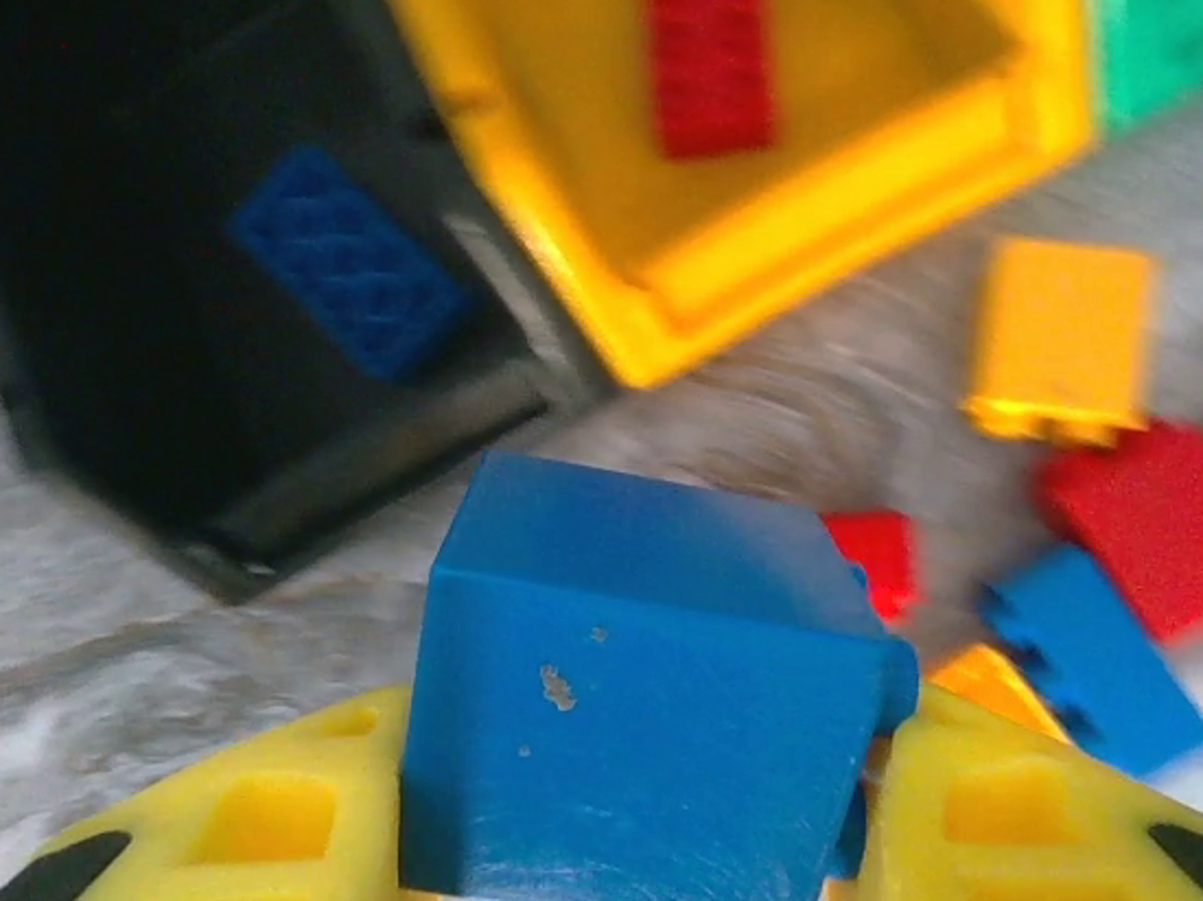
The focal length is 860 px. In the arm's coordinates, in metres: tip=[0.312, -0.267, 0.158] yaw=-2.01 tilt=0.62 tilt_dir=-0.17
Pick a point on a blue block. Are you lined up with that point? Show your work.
Blue block: pixel (659, 676)
Where the gripper would land if it went straight down: (724, 624)
Gap right in the picture: about 0.007 m, ignoring height (the point only appears left of the landing spot because of the viewpoint)
Gap up in the picture: about 0.011 m, ignoring height (the point only appears below the landing spot because of the viewpoint)
Picture right, in the arm's axes = (cos(yaw), sin(yaw)) = (cos(-2.01), sin(-2.01)) = (-0.425, -0.905)
Picture up, in the arm's axes = (-sin(yaw), cos(yaw)) = (0.905, -0.425)
Move = gap right * picture right + gap up * picture up = 0.007 * (-0.425, -0.905) + 0.011 * (0.905, -0.425) = (0.007, -0.011) m
Goal = tip + move = (0.312, -0.267) + (0.007, -0.011) = (0.319, -0.278) m
Length of the move = sqrt(0.007^2 + (-0.011)^2) = 0.013 m
Lined up (within 0.02 m)? 0.013 < 0.02, so yes
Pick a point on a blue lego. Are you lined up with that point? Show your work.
Blue lego: pixel (1092, 661)
Where the gripper would land if it went straight down: (724, 624)
Gap right in the picture: about 0.080 m
Gap up in the picture: about -0.004 m
Picture right, in the arm's axes = (cos(yaw), sin(yaw)) = (cos(-2.01), sin(-2.01)) = (-0.425, -0.905)
Picture up, in the arm's axes = (-sin(yaw), cos(yaw)) = (0.905, -0.425)
Move = gap right * picture right + gap up * picture up = 0.080 * (-0.425, -0.905) + (-0.004) * (0.905, -0.425) = (-0.038, -0.071) m
Goal = tip + move = (0.312, -0.267) + (-0.038, -0.071) = (0.274, -0.338) m
Length of the move = sqrt((-0.038)^2 + (-0.071)^2) = 0.081 m
Lined up (within 0.02 m)? 0.081 >= 0.02, so no
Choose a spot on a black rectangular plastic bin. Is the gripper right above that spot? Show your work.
Black rectangular plastic bin: pixel (119, 53)
Where the gripper would land if it went straight down: (724, 624)
Gap right in the picture: about -0.178 m
Gap up in the picture: about 0.169 m
Picture right, in the arm's axes = (cos(yaw), sin(yaw)) = (cos(-2.01), sin(-2.01)) = (-0.425, -0.905)
Picture up, in the arm's axes = (-sin(yaw), cos(yaw)) = (0.905, -0.425)
Move = gap right * picture right + gap up * picture up = -0.178 * (-0.425, -0.905) + 0.169 * (0.905, -0.425) = (0.229, 0.089) m
Goal = tip + move = (0.312, -0.267) + (0.229, 0.089) = (0.541, -0.178) m
Length of the move = sqrt(0.229^2 + 0.089^2) = 0.246 m
Lined up (within 0.02 m)? 0.246 >= 0.02, so no
